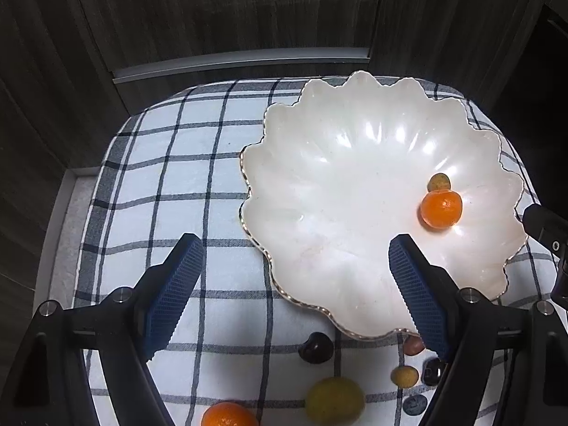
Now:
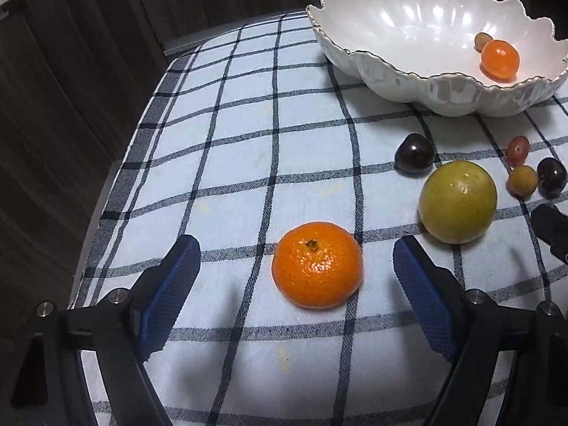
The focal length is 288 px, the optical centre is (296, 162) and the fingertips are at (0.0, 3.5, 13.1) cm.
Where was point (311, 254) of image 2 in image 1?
out of view
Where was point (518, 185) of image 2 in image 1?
[398, 383]
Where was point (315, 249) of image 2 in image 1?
out of view
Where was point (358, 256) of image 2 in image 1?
out of view
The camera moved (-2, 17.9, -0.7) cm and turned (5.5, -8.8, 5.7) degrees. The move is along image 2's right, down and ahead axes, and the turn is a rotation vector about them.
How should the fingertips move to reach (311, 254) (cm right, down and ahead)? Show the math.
Match in image 1: out of view, so can't triangulate
Depth ≈ 13.0 cm
Right of the camera = (x − centre x) × depth / focal length = (311 − 296) × 13.0 / 288 = 0.7 cm
Down from the camera = (y − centre y) × depth / focal length = (254 − 162) × 13.0 / 288 = 4.2 cm
Offset = (right, down, depth) − fingertips = (0.7, 4.2, 13.0) − (0.0, 3.5, 13.1) = (0.7, 0.7, -0.1) cm
Between the fingers? yes
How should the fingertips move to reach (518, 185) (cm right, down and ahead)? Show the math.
Match in image 1: (398, 383)
Lens distortion: too large to triangulate
Depth ≈ 15.2 cm
Right of the camera ≈ 15.1 cm
Down from the camera ≈ 1.6 cm
Offset = (right, down, depth) − fingertips = (15.1, 1.6, 15.2) − (0.0, 3.5, 13.1) = (15.1, -1.9, 2.1) cm
Between the fingers? no
